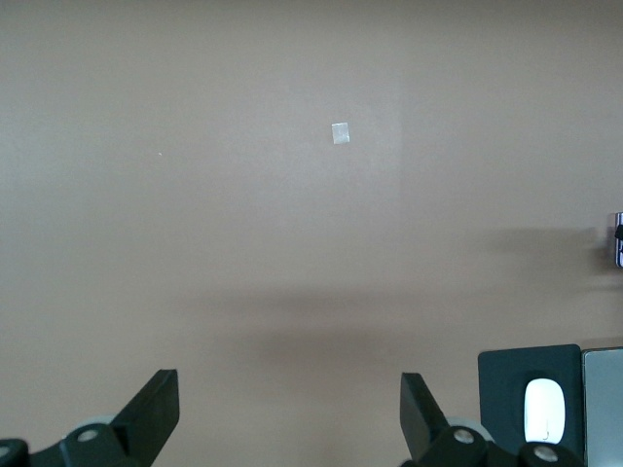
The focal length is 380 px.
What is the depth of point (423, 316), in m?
0.588
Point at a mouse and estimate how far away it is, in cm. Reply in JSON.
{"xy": [543, 403], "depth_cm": 57.8}
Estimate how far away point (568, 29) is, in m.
0.544
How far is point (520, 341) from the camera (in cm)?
58.8
